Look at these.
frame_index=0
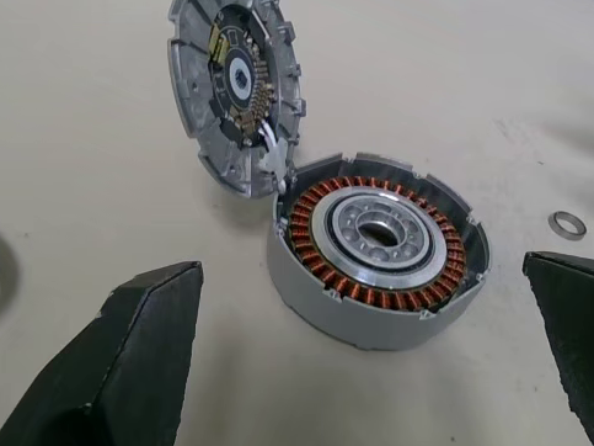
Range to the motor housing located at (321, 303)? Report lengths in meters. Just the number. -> 0.170
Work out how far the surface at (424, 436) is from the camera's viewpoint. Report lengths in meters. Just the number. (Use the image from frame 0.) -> 0.160
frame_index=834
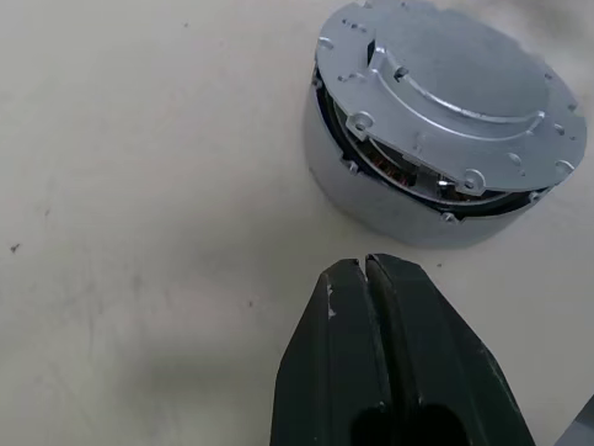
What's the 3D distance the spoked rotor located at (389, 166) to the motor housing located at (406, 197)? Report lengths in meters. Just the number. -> 0.011
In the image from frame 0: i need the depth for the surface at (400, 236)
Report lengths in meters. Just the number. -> 0.197
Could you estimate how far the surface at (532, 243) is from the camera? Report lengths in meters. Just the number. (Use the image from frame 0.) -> 0.241
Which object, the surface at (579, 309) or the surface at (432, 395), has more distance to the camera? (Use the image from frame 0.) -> surface at (432, 395)
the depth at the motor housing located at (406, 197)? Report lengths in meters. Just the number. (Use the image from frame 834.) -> 0.142
